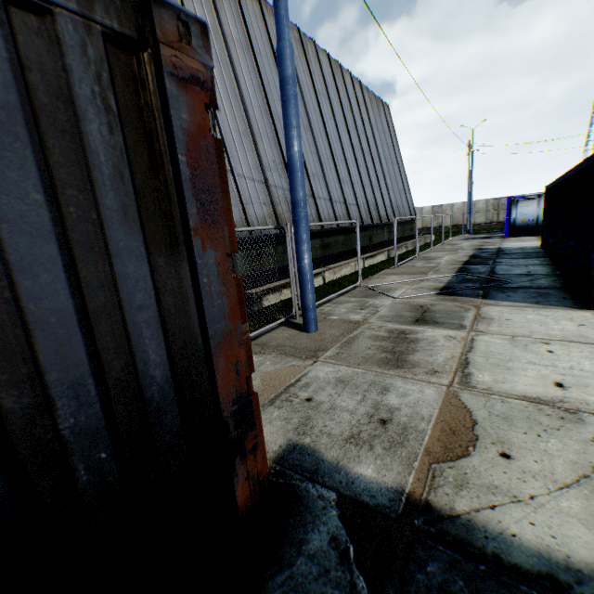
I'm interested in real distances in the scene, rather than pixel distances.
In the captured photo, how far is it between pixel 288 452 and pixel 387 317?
4321 millimetres

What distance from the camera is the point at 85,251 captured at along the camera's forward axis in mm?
1099

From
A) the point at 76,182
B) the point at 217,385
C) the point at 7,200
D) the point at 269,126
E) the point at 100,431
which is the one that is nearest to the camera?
the point at 7,200

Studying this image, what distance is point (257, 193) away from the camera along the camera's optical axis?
9.75m

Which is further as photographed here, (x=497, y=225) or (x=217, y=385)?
(x=497, y=225)

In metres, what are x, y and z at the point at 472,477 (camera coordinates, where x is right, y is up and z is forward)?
(1.39, -1.43, 2.35)

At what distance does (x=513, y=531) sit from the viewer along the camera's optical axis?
6.31 feet

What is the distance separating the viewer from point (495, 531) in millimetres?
1935

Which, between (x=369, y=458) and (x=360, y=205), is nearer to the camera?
(x=369, y=458)

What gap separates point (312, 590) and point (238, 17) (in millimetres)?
14896

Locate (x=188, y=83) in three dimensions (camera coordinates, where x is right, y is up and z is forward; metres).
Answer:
(-0.48, 0.96, 1.33)

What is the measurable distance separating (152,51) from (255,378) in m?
3.81

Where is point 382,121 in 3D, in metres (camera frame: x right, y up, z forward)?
(6.53, 13.38, 22.59)

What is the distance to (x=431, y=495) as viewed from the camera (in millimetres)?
2232

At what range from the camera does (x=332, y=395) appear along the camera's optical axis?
145 inches

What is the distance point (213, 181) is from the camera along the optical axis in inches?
57.4

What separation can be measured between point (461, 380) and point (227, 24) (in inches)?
508

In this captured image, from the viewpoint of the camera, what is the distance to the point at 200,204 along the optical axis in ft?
4.62

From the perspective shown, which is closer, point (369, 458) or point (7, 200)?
point (7, 200)

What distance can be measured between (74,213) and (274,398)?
10.4 ft

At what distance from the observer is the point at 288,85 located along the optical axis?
199 inches

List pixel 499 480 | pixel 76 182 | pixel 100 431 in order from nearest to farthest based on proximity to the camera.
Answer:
pixel 76 182 → pixel 100 431 → pixel 499 480

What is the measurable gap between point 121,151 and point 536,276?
1114cm
